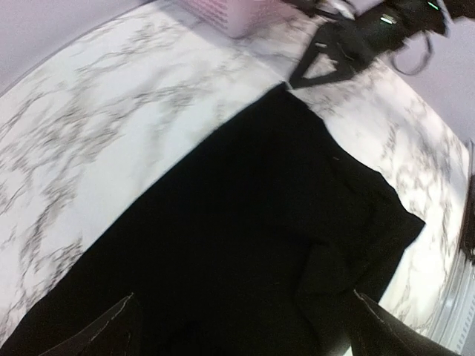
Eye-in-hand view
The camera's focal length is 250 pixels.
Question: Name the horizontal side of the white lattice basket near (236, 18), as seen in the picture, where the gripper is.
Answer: Right.

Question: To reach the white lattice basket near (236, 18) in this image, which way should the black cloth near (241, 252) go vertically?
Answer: Up.

